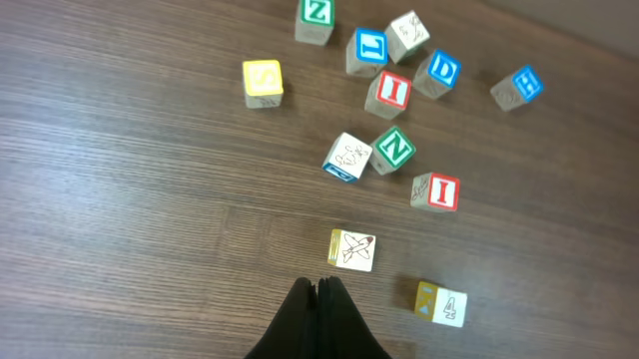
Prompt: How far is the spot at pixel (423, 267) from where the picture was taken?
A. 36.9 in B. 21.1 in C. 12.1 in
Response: C

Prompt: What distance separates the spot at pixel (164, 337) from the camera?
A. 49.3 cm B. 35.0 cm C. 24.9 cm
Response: C

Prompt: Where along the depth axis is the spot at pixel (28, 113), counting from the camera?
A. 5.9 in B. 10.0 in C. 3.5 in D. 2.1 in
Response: B

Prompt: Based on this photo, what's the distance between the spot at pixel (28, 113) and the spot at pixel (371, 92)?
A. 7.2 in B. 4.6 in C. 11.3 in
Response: C

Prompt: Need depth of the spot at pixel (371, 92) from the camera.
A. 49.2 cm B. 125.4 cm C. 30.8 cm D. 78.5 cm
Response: C

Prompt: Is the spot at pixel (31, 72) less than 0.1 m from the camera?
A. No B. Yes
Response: A

